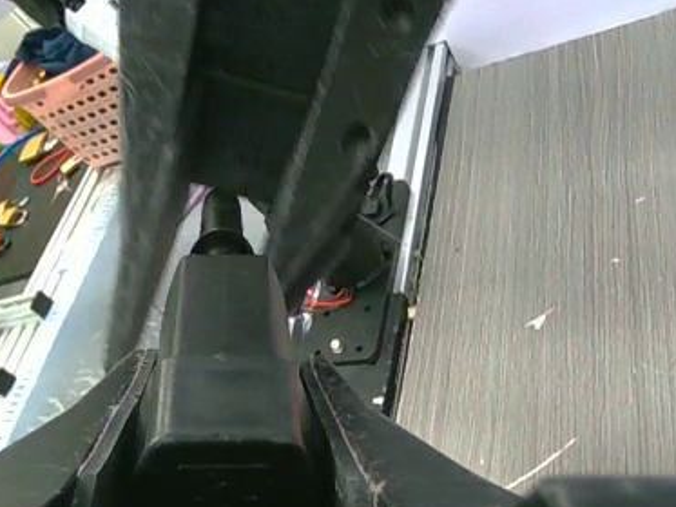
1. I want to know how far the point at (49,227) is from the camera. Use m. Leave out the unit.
1.075
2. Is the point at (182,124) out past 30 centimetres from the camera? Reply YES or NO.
NO.
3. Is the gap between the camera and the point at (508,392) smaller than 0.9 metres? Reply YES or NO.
YES.
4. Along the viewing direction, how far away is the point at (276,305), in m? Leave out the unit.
0.124
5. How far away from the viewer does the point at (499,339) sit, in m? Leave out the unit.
0.543
